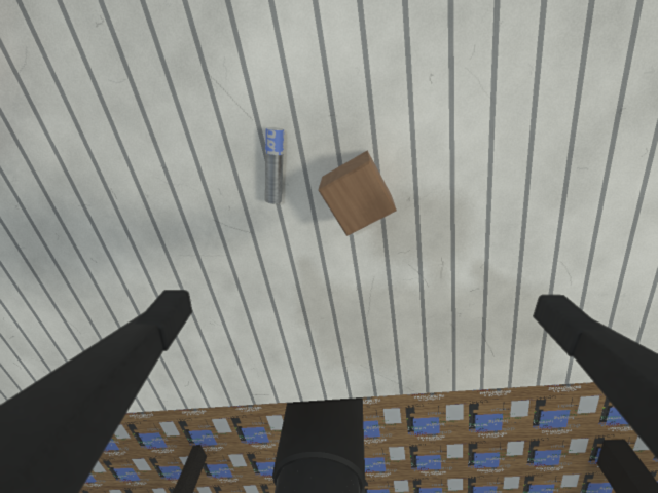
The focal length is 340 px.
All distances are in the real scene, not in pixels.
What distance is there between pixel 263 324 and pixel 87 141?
16.9 centimetres

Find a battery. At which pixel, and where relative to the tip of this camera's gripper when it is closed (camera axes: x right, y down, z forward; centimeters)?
(273, 164), offset (-4.3, -6.6, 9.3)

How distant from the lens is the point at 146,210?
0.742 feet

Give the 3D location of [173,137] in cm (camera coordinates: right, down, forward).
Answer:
(-9.4, -6.6, 20.3)

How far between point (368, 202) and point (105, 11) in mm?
171

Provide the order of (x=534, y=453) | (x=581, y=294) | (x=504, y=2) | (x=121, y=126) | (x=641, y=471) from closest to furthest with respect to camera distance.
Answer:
(x=504, y=2), (x=121, y=126), (x=581, y=294), (x=641, y=471), (x=534, y=453)

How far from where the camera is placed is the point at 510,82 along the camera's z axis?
180mm

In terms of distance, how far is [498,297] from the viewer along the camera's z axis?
9.43 inches

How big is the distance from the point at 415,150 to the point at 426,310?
0.118m

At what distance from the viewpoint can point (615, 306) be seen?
9.33 inches

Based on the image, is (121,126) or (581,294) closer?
(121,126)

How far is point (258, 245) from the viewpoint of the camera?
0.233 m

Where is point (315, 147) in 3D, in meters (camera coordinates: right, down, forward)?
(-0.008, -0.059, 0.201)

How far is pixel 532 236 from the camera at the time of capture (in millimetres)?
218

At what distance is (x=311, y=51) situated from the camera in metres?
0.179

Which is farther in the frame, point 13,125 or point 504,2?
point 13,125

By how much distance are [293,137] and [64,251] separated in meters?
0.191

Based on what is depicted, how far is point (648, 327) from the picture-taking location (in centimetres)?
24.3

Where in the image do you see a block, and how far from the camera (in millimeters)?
(357, 194), 180 millimeters
